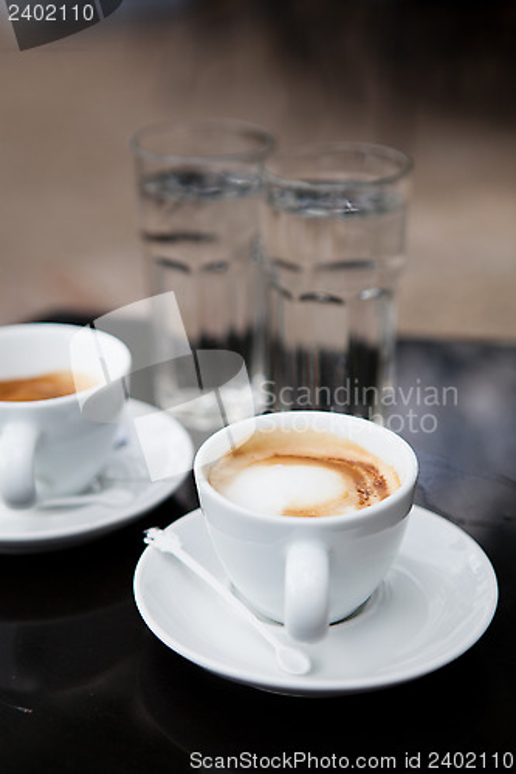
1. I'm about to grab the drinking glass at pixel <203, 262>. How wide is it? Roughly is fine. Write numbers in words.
six centimetres
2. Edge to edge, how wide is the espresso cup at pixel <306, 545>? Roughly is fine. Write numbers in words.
seven centimetres
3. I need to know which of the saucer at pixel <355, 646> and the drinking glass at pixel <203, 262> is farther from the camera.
the drinking glass
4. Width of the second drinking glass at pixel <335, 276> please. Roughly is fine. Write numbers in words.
six centimetres
